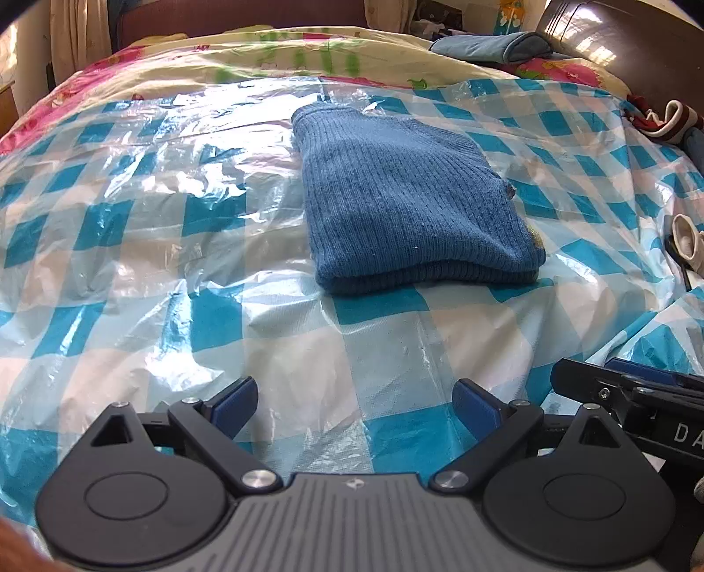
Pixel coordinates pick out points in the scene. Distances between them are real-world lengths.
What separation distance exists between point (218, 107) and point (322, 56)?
0.274 m

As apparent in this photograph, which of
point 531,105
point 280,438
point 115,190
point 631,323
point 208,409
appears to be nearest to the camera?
point 208,409

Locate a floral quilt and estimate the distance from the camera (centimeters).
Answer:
[273, 48], 50.8 centimeters

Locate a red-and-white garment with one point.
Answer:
(664,120)

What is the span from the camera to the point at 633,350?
0.548ft

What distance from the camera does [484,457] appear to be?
0.218ft

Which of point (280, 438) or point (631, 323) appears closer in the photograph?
point (280, 438)

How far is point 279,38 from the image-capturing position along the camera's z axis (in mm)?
728

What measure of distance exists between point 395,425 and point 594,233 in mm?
336

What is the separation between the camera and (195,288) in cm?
20.0

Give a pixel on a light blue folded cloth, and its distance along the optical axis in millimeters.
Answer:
[492, 45], 610 millimeters

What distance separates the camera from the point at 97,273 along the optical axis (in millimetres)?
196

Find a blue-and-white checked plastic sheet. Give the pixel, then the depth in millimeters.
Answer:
[175, 263], 212 millimeters

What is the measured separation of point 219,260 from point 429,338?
0.494 ft

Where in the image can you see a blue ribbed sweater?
(408, 198)

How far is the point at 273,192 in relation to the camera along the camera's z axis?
261 millimetres

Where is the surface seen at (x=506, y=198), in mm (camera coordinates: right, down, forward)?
(113, -80, 217)

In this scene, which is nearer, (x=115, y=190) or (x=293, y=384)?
(x=293, y=384)

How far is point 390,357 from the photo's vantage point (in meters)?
0.169

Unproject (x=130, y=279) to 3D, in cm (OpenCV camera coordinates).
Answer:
(-16.3, -1.9, 19.8)

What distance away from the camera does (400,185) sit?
0.217 metres

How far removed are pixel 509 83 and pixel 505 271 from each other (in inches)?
20.38
